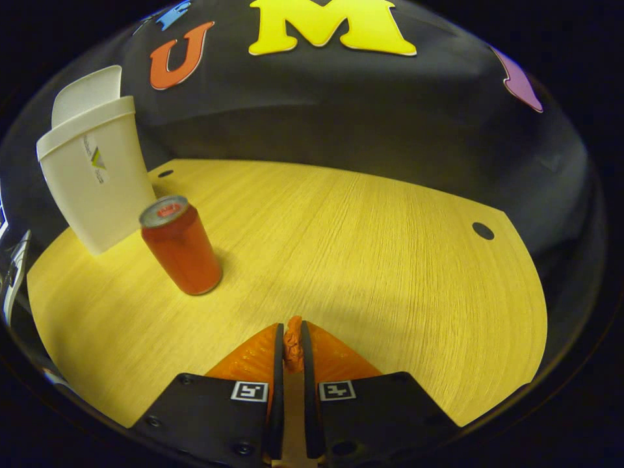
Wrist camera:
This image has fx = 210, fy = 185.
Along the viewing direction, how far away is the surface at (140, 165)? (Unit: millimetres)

258mm

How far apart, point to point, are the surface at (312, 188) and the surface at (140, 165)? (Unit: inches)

13.5in

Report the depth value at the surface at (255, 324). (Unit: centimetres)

18.6cm

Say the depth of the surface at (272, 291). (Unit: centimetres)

22.1cm

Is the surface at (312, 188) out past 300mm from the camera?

yes

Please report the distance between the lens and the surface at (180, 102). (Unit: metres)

0.396m

